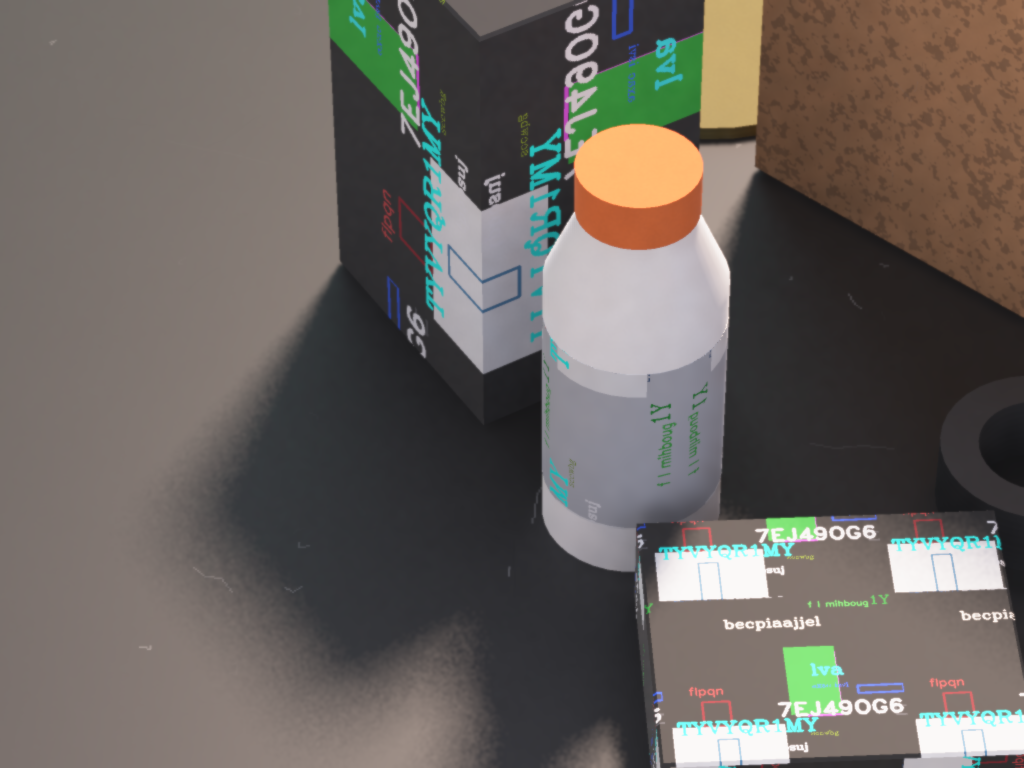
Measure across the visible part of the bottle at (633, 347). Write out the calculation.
True size ≈ 4.4 cm
Endpoints: (542, 345), (726, 350)
Apparent size = √((726 - 542)² + (350 - 345)²) = 184 px
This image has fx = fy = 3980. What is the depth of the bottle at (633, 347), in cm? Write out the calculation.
Distance = focal length × true size / apparent size = 3980 × 4.4 / 184 = 95.2 cm
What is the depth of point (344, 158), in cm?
104.1
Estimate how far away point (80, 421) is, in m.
1.03
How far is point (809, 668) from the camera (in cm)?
92.8
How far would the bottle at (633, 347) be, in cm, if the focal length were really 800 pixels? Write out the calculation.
Distance = focal length × true size / apparent size = 800 × 4.4 / 184 = 19.1 cm
